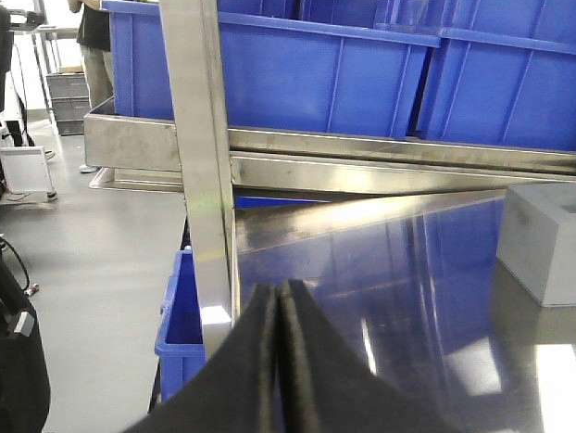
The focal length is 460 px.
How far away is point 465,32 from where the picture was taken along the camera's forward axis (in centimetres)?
64.2

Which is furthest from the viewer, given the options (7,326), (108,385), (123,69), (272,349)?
(108,385)

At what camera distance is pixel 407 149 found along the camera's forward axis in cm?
67.6

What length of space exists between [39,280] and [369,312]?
190.4cm

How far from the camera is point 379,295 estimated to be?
1.367ft

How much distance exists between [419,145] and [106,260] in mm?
1755

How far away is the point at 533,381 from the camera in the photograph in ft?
1.050

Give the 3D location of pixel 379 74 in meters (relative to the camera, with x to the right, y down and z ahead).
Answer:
(0.135, -0.210, 0.676)

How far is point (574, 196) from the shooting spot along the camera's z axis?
43.7cm

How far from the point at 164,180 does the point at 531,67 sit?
568mm

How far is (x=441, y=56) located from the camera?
684 millimetres

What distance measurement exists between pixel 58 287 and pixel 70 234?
1.652 ft

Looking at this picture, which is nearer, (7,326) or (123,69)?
(123,69)

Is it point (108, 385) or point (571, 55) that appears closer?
point (571, 55)

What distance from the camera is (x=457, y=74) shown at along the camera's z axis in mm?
685

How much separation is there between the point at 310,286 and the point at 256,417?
372mm

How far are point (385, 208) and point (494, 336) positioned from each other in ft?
0.856

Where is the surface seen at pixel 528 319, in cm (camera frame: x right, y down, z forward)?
(19.5, 8.3, 38.4)

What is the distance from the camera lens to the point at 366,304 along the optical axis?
0.404m

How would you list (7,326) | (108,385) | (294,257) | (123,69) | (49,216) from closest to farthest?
(294,257) → (123,69) → (7,326) → (108,385) → (49,216)

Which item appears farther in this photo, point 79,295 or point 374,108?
point 79,295

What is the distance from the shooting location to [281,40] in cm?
64.0

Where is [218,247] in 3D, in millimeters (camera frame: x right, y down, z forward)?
(-98, 43, 638)
